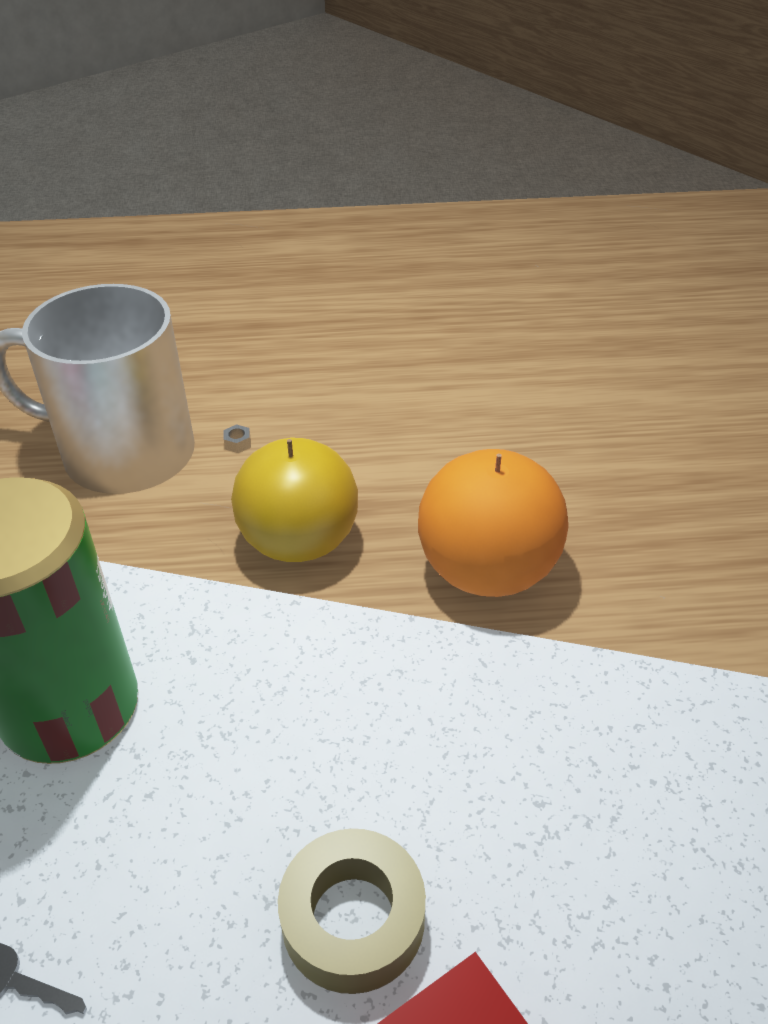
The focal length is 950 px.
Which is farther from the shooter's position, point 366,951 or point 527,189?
point 527,189

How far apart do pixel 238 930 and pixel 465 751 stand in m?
0.125

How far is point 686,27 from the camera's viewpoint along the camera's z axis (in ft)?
9.522

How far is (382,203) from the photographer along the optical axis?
9.370 ft

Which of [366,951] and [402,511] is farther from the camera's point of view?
[402,511]

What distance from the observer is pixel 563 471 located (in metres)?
0.576

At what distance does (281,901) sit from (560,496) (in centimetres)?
23.2

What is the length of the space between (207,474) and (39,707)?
0.210 metres

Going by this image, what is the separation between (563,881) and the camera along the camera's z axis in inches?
15.44

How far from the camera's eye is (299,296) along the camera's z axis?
72.2cm

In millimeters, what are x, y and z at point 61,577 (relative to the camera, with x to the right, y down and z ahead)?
(-123, 25, 364)

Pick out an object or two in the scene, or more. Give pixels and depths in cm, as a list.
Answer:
- nut (237,438): 60.1 cm

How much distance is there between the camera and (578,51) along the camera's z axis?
324.2 centimetres

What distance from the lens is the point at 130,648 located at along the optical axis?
0.481m

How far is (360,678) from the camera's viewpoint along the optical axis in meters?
0.466

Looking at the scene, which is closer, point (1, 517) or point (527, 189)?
point (1, 517)

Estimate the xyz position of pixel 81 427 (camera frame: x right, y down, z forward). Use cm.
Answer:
(-16.9, -4.7, 53.2)

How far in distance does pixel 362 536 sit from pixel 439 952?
23.2cm
